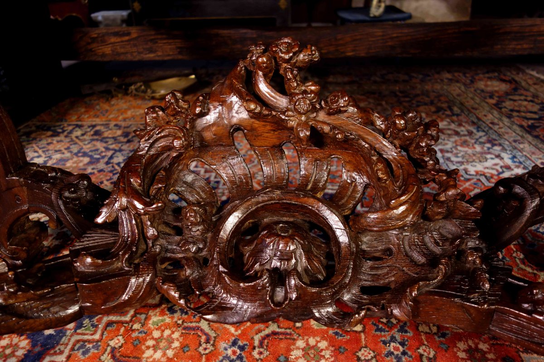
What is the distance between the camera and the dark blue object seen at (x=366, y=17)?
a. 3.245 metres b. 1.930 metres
a. 3.245 metres
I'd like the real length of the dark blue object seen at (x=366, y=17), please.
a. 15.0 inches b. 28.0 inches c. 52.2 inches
a. 15.0 inches
